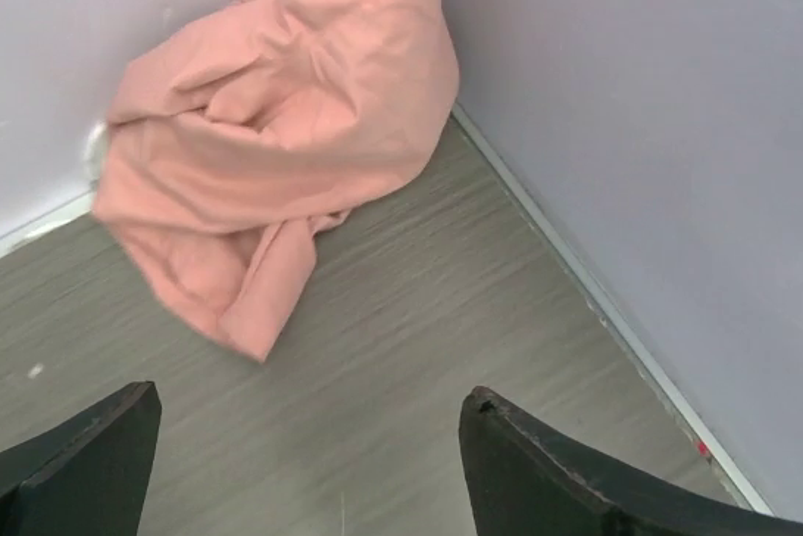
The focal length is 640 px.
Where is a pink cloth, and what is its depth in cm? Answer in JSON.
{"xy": [278, 117], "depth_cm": 39.9}
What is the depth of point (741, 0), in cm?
26.8
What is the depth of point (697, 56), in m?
0.301
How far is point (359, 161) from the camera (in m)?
0.426
